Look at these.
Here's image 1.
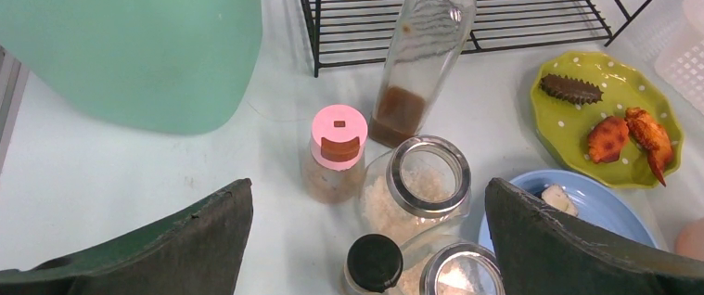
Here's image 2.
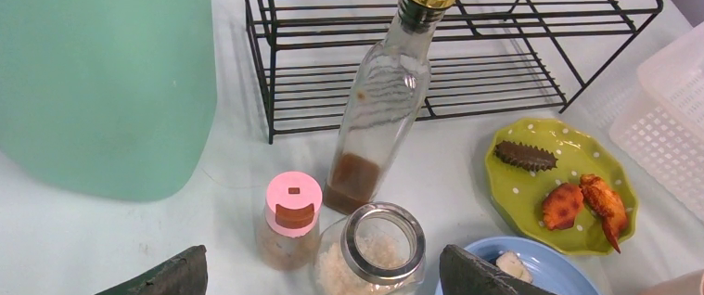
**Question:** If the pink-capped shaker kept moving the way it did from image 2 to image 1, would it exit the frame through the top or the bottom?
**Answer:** the top

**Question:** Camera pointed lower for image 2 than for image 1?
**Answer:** no

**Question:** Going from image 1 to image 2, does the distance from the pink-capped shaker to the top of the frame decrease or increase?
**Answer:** increase

